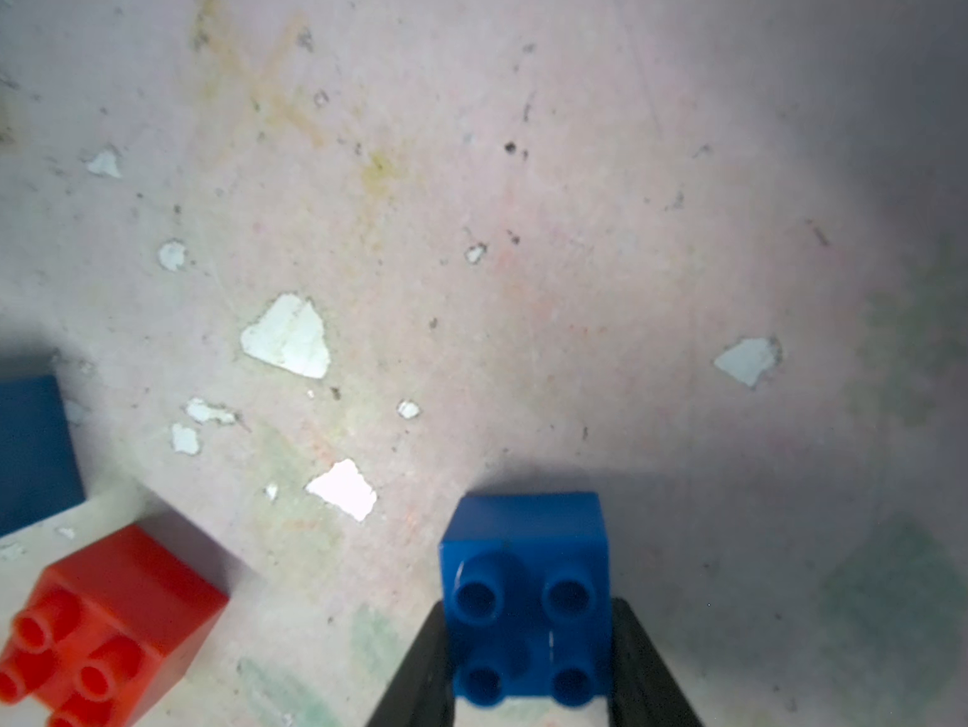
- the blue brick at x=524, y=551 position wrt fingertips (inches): 0 to the right, then 1 up, then 0 back
